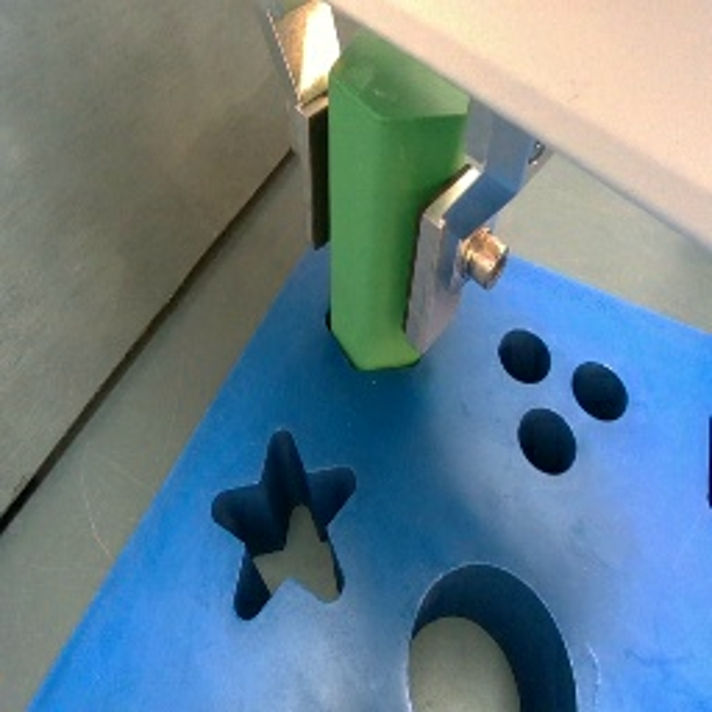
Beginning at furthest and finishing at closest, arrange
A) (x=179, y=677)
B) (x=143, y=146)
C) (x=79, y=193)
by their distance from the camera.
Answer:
(x=143, y=146) > (x=79, y=193) > (x=179, y=677)

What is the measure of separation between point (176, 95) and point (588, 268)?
24.7 centimetres

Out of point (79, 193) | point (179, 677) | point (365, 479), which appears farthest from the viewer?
point (79, 193)

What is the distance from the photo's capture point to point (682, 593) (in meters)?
0.121

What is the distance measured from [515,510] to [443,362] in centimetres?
4.6

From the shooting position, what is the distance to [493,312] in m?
0.169

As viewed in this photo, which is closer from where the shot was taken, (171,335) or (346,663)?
(346,663)

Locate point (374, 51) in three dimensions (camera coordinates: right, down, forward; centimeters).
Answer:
(0.7, -6.2, 11.5)

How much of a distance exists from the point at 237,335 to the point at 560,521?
0.167m

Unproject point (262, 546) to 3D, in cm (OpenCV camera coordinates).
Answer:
(-3.4, 5.6, 17.2)

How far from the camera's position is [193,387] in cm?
21.9

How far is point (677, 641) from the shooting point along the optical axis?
116 mm

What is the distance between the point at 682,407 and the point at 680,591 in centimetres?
5.0

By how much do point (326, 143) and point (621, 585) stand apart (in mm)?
129

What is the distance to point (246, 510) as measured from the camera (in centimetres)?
15.0

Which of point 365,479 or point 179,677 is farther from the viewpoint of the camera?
point 365,479

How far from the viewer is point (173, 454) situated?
20.3 cm

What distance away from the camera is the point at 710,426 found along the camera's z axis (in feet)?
0.471

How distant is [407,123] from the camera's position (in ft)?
0.332

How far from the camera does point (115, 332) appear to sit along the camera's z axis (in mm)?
220

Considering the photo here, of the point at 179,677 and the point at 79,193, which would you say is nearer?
the point at 179,677

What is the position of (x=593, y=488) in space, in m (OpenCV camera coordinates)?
(0.077, 0.030, 0.136)

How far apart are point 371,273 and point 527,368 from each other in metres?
0.080
